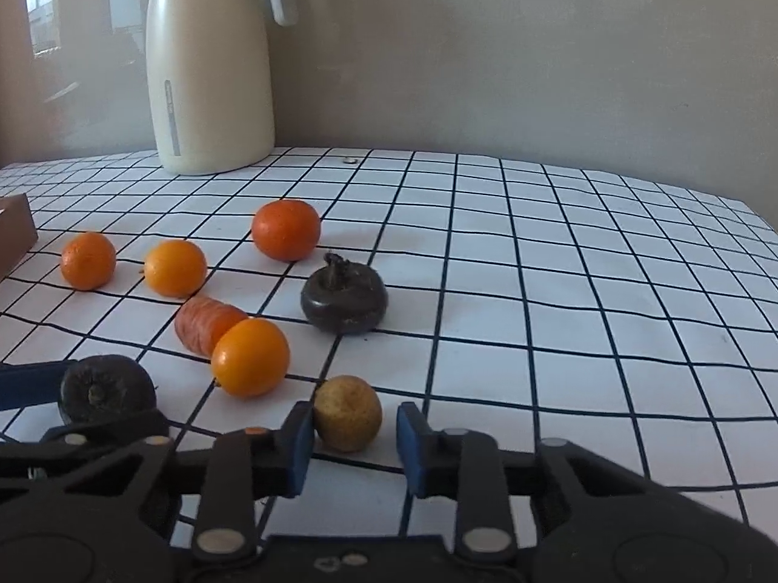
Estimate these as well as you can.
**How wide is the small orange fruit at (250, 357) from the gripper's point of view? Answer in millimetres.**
roughly 35 millimetres

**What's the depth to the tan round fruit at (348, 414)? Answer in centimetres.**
roughly 13.8 centimetres

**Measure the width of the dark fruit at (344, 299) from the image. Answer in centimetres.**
roughly 4.2 centimetres

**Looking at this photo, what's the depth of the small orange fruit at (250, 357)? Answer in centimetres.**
roughly 17.8 centimetres

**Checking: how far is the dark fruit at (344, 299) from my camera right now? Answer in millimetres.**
roughly 215 millimetres

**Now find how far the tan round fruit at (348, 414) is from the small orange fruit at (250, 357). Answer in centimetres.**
roughly 5.9 centimetres

